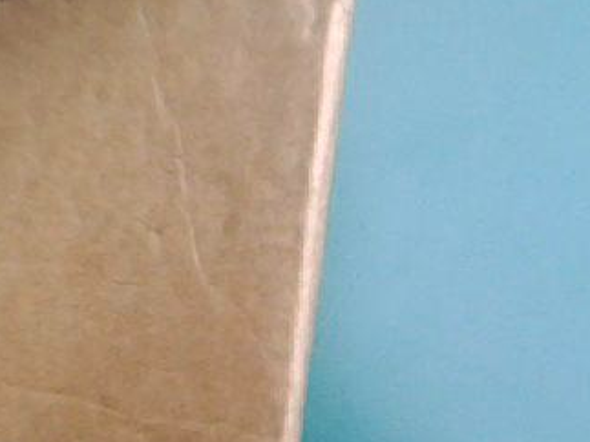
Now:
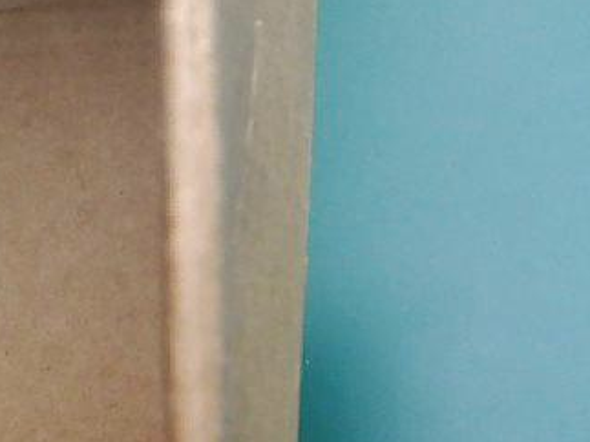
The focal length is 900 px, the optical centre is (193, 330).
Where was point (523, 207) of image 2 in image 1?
[508, 29]
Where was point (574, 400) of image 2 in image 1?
[530, 251]
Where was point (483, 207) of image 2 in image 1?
[465, 23]
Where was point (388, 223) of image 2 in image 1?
[358, 31]
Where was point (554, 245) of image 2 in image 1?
[535, 77]
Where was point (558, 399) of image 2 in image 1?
[514, 247]
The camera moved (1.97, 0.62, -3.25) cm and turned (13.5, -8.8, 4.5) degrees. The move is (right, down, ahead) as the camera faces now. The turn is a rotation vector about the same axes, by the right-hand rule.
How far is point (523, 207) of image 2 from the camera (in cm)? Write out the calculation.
Same point in image 1: (508, 29)
Lens distortion: small
Corrected for the turn = (508, 29) rotated by (-13.5, 8.8, -4.5) degrees = (634, 211)
Disparity in x = 634 − 523 = 111 px
Pixels from centre = 634 − 193 = 441 px
Depth = (focal length × move right − pixels from centre × move ahead) / disparity = (900 × 1.97 − 441 × (-3.25)) / 111 = (1773 − (-1433.25)) / 111 = 3206.25 / 111 = 28.9 cm
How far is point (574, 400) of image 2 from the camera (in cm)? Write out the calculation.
Same point in image 1: (530, 251)
Lens distortion: small
Corrected for the turn = (530, 251) rotated by (-13.5, 8.8, -4.5) degrees = (701, 432)
Disparity in x = 701 − 574 = 127 px
Pixels from centre = 701 − 193 = 508 px
Depth = (focal length × move right − pixels from centre × move ahead) / disparity = (900 × 1.97 − 508 × (-3.25)) / 127 = (1773 − (-1651)) / 127 = 3424 / 127 = 27.0 cm
